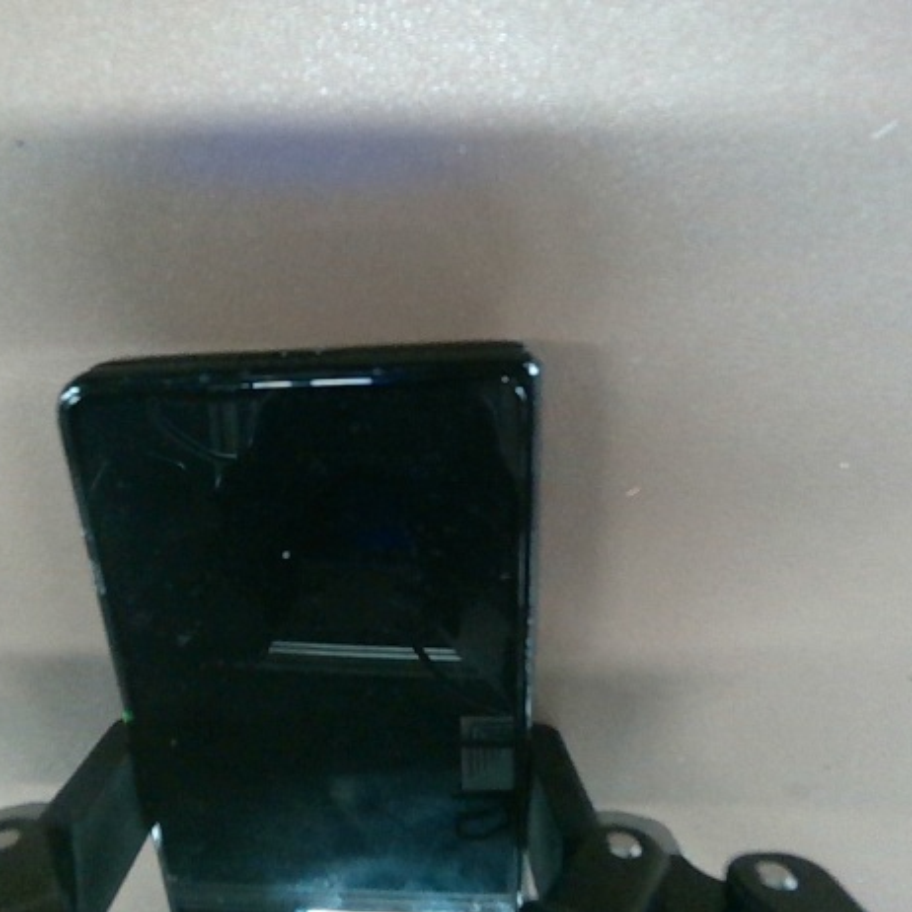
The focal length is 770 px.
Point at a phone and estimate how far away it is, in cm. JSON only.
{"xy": [306, 522], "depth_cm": 11.2}
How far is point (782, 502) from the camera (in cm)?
12.3
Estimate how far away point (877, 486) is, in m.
0.12
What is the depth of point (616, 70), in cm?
10.1
